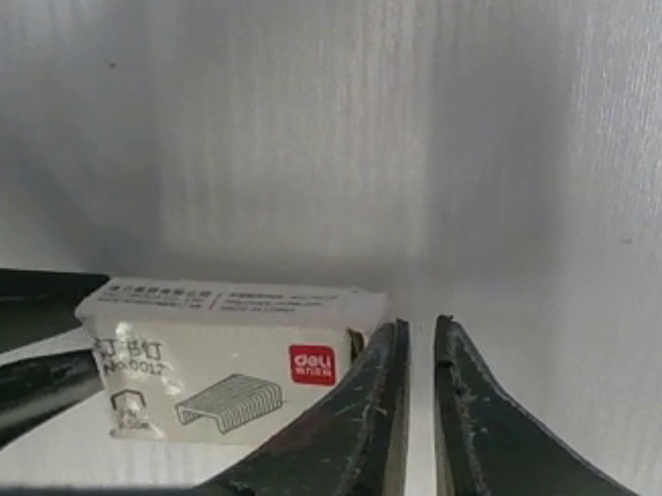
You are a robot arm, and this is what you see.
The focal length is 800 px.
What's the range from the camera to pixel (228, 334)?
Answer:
151mm
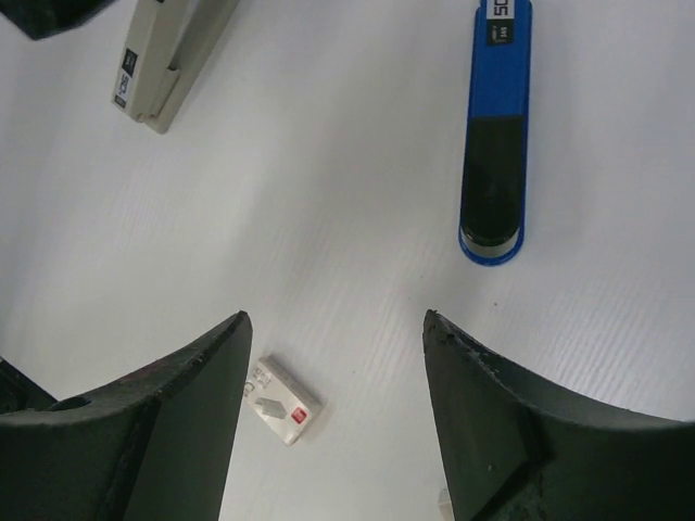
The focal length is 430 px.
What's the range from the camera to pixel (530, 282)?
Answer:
244mm
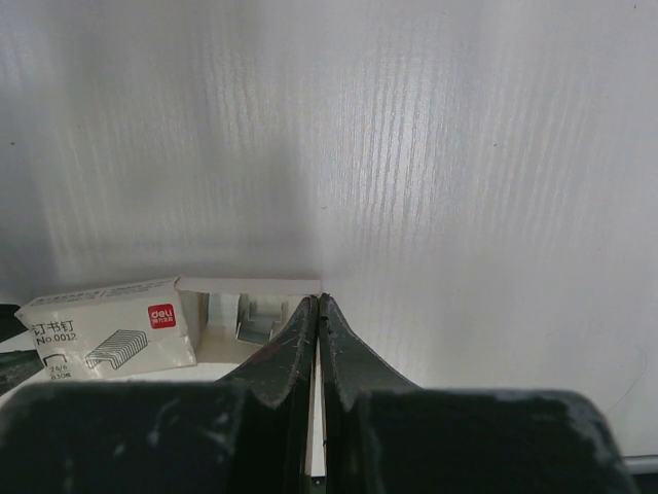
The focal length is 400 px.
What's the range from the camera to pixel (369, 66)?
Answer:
130mm
